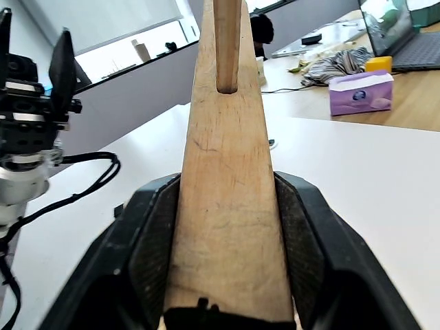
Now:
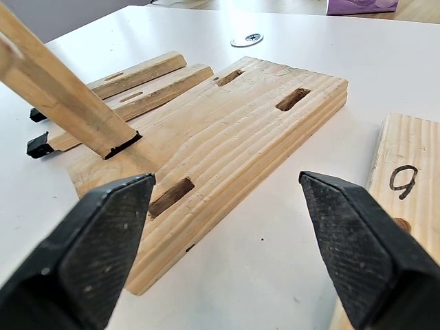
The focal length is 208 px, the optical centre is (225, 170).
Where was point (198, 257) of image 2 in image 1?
out of view
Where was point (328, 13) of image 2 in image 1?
[331, 114]
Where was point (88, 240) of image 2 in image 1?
on the gripper
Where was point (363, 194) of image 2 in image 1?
on the gripper
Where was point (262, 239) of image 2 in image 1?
out of view
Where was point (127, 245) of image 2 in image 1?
on the gripper
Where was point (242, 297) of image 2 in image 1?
out of view
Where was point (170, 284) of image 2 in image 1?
out of view
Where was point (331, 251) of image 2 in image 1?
on the gripper
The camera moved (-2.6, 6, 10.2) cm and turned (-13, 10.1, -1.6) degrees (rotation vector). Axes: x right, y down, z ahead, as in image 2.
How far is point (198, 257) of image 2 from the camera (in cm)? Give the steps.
In image 1: out of view, so can't triangulate
Estimated depth ≈ 13.7 cm
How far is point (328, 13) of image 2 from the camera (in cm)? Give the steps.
In image 1: (331, 114)
Lens distortion: small
With the camera's turn undone = (331, 114) rotated by (13, -10.1, 1.6) degrees = (297, 68)
Shift in y = 68 - 13 = 55 px
Pixels from centre = 68 - 170 = -102 px
Depth = (focal length × move down - pixels from centre × move ahead) / shift = (208 × 6 - (-102) × 10.2) / 55 = (1248 - (-1040.4)) / 55 = 2288.4 / 55 = 41.6 cm
